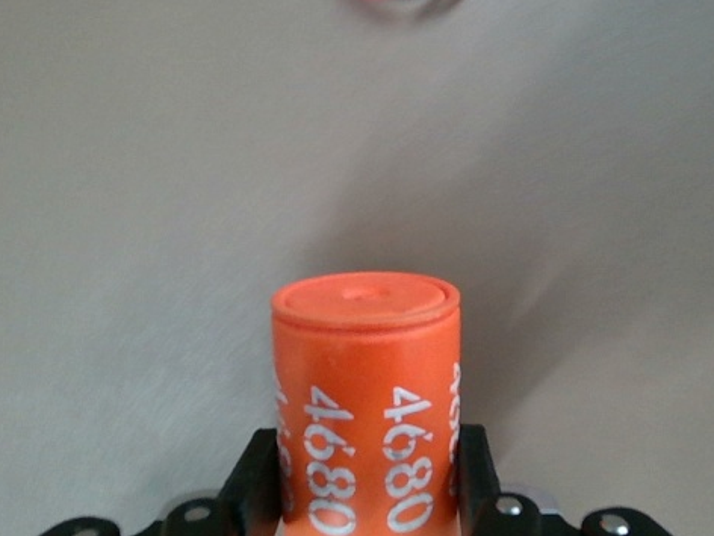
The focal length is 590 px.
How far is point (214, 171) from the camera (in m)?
0.172
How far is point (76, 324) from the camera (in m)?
0.180
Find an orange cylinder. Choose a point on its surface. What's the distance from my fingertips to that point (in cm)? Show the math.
Where the fingertips would meet: pixel (370, 458), depth ≈ 16.4 cm
Orange cylinder: pixel (366, 342), depth ≈ 12.1 cm
Ahead = object depth − fingertip depth = 12.1 − 16.4 = -4.3 cm
Right of the fingertips ≈ 0.2 cm
Down from the fingertips ≈ -4.0 cm
Distance = √(ahead² + right² + down²) = √((-4.3)² + 0.2² + (-4.0)²) = 5.9 cm
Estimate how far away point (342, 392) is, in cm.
12.3
